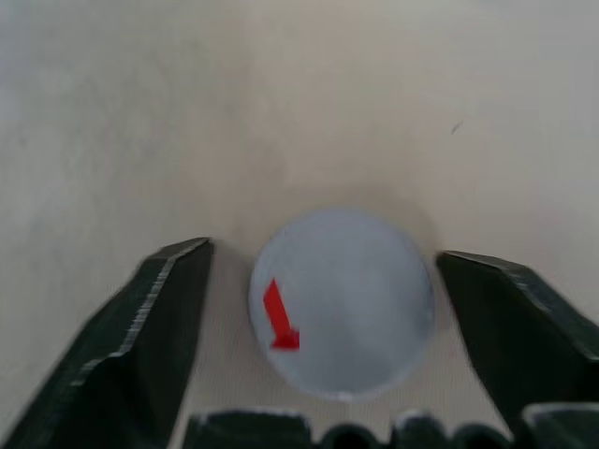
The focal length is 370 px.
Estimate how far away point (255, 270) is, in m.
0.096
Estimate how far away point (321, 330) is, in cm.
9.1
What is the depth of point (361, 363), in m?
0.092
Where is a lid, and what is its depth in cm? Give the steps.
Position in the image: (342, 300)
Edges: (299, 218), (383, 386)
Size in the image = √((383 − 299)² + (386 − 218)²) = 188 px
True size ≈ 4.9 cm
Distance = focal length × true size ÷ size in the image = 370 × 4.9 ÷ 188 = 9.6 cm
